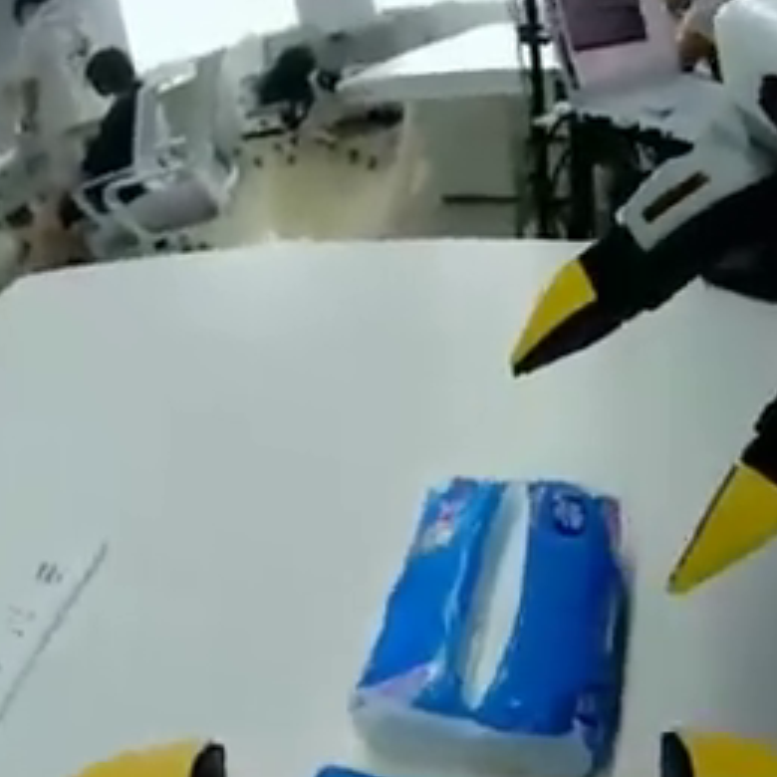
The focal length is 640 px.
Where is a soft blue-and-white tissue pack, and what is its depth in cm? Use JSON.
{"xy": [497, 655], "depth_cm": 23.2}
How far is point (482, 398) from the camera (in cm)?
43.8
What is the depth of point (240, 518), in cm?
38.4
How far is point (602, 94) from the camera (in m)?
0.648
